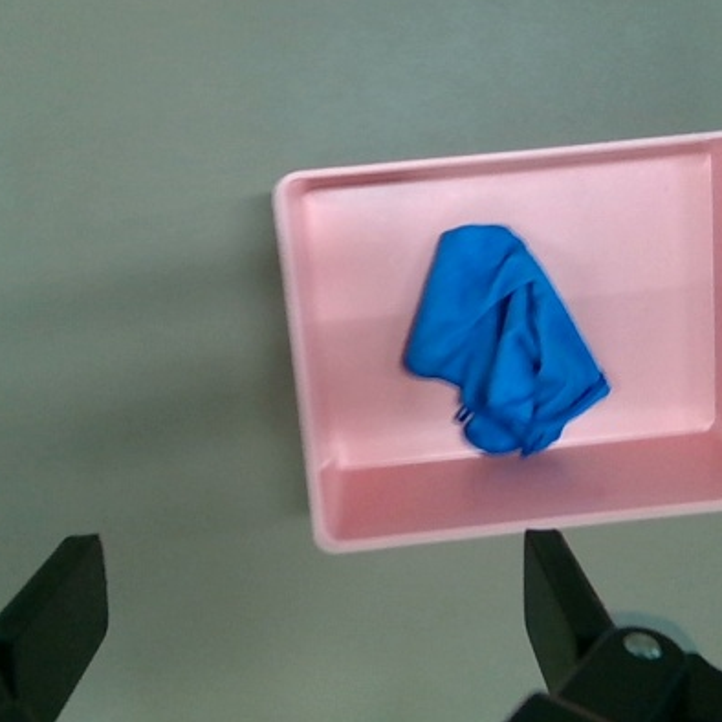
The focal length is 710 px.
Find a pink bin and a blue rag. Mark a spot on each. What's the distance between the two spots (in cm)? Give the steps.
Pink bin: pixel (673, 242), depth ≈ 52.3 cm
Blue rag: pixel (493, 334), depth ≈ 49.5 cm
Gap in the image plane ≈ 15.3 cm
Depth gap = 52.3 - 49.5 = 2.8 cm
Total distance = √(gap in the image plane² + depth gap²) = √(15.3² + 2.8²) = 15.6 cm
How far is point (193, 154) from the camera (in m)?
0.504
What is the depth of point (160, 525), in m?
0.553
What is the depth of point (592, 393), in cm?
51.6
